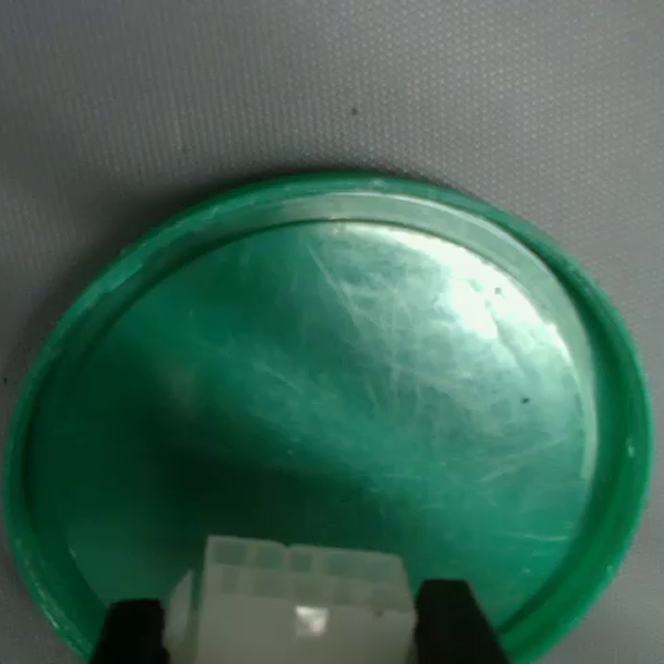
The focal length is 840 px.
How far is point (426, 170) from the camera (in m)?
0.131
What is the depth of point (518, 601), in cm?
15.5
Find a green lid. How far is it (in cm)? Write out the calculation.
Position in the image: (321, 415)
Edge pixels: (15, 412), (650, 423)
Size in the image = sqrt((650 - 15)^2 + (423 - 412)^2) = 635 px
Physical size: about 10.4 cm
Distance = focal length * physical size / size in the image = 840 * 10.4 / 635 = 13.8 cm
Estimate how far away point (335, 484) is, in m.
0.144
